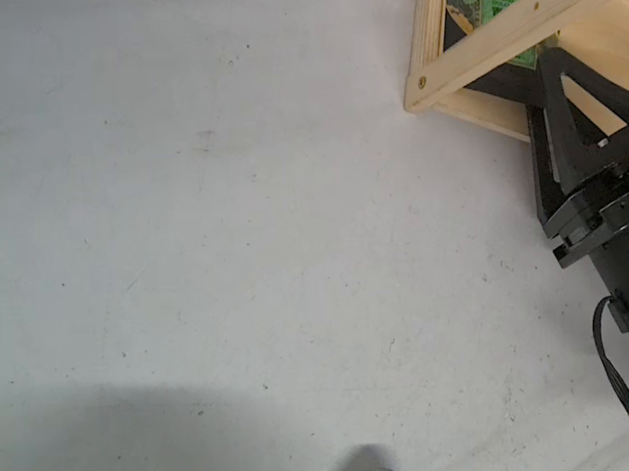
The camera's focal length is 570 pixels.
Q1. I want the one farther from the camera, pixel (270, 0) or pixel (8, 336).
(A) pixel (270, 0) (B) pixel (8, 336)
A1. (A) pixel (270, 0)

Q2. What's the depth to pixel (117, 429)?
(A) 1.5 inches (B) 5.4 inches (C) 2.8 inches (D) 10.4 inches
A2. (D) 10.4 inches

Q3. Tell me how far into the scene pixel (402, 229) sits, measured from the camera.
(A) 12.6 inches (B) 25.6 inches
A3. (A) 12.6 inches

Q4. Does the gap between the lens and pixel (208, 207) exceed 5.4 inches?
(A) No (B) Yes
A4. (B) Yes

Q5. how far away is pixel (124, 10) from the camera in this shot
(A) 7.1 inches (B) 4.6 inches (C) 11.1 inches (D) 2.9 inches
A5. (C) 11.1 inches

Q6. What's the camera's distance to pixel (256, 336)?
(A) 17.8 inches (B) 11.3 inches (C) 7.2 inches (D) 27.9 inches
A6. (B) 11.3 inches

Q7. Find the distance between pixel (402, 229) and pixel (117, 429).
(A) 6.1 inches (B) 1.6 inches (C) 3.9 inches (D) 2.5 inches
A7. (A) 6.1 inches

